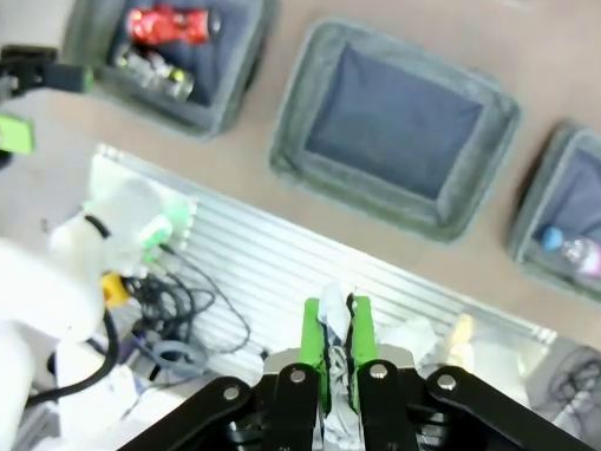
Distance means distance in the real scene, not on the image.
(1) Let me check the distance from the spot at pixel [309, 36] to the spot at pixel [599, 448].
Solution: 275.9 centimetres
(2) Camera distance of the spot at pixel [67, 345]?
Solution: 96.8 centimetres
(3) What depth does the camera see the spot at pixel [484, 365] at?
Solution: 76.7 centimetres
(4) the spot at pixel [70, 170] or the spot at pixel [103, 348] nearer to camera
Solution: the spot at pixel [103, 348]
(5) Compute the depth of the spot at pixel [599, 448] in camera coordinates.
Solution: 189.6 centimetres
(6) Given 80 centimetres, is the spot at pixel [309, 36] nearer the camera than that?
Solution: yep
